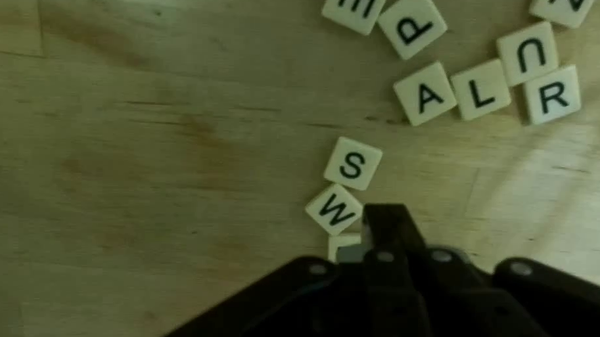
point 430,8 distance to camera	0.170 m
camera range to point 28,31	0.175 m
3D distance between point 213,157 and point 409,68	0.084 m
Distance (point 537,266, point 468,92)	0.082 m
point 213,157 depth	0.196 m
